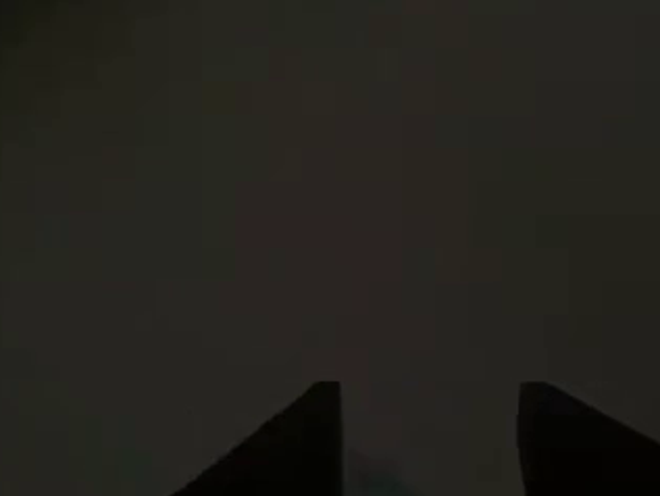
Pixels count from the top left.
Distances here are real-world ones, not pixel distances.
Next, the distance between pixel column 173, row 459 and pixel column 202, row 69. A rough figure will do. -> 10 centimeters.
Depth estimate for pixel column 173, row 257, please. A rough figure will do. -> 17 centimeters.
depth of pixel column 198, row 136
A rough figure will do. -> 17 centimeters.
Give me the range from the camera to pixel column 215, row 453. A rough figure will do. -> 17 centimeters.
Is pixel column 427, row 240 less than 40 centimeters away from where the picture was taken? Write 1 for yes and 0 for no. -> 1
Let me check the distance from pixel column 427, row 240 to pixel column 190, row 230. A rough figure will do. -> 6 centimeters.
